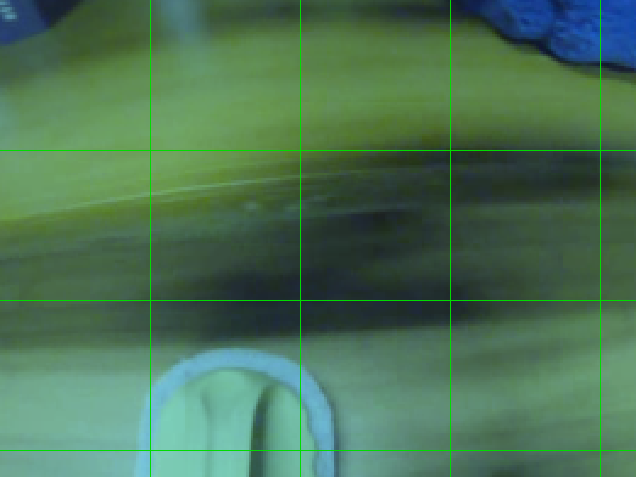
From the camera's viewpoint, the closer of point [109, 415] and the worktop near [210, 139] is the worktop near [210, 139].
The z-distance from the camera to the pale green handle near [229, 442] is 5 inches.
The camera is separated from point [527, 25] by 5 inches.
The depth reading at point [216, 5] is 8 inches.
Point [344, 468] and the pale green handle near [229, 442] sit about 3 inches from each other.
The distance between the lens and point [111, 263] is 10 inches.
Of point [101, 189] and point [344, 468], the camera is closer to point [101, 189].
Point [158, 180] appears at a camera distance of 5 inches.
